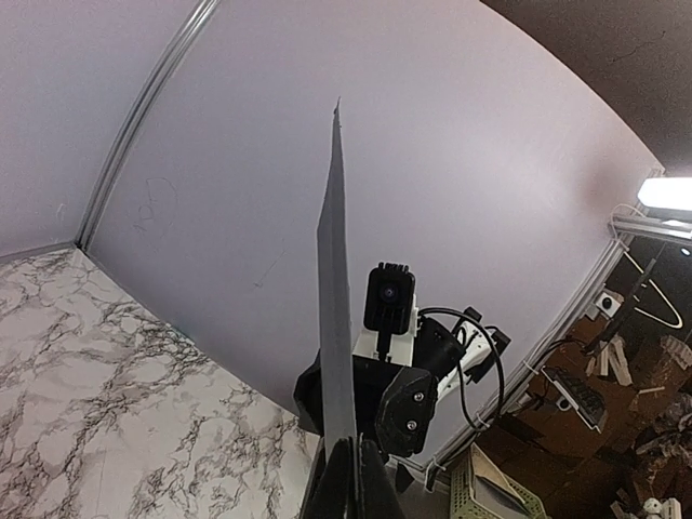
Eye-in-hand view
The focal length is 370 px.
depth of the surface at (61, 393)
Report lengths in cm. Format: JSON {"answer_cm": 38.8}
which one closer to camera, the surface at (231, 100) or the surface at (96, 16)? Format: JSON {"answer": "surface at (96, 16)"}
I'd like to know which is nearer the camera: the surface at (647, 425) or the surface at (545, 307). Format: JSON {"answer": "surface at (545, 307)"}
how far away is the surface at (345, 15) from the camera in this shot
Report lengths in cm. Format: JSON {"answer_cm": 62.5}
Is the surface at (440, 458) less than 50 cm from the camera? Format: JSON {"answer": false}
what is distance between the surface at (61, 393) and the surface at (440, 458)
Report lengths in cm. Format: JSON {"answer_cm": 78.0}
